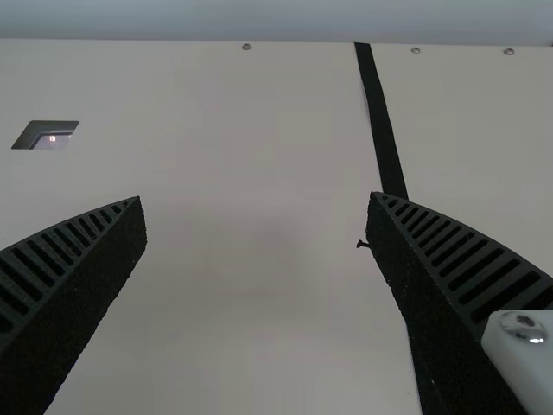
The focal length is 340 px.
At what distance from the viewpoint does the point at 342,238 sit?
31.3cm

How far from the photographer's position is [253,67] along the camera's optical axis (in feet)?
1.587

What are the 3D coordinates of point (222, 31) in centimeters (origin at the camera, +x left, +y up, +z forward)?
(9.1, 29.2, 56.2)

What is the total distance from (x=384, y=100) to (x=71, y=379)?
43.4 centimetres

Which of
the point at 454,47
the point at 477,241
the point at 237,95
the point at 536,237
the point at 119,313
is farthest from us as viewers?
the point at 454,47

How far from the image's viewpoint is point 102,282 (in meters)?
0.094

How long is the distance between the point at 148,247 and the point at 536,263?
13.74 inches

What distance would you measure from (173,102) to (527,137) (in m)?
0.433

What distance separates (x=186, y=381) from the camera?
242mm

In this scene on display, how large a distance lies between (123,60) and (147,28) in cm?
10.3

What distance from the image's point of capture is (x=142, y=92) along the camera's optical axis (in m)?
0.449

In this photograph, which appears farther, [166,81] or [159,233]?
[166,81]

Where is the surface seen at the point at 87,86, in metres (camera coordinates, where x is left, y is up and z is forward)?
(0.259, 0.164, 0.460)

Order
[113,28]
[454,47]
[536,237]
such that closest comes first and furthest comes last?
[536,237] < [454,47] < [113,28]

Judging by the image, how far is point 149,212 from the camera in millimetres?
332

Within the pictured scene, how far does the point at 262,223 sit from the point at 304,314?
0.310ft

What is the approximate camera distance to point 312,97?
439mm

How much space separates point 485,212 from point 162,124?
368 millimetres

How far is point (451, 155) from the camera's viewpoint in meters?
0.376

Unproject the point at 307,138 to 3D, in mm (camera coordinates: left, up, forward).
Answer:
(-35, 79, 393)

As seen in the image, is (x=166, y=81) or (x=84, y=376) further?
(x=166, y=81)

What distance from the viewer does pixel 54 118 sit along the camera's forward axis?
420 mm

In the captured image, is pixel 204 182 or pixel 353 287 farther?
pixel 204 182
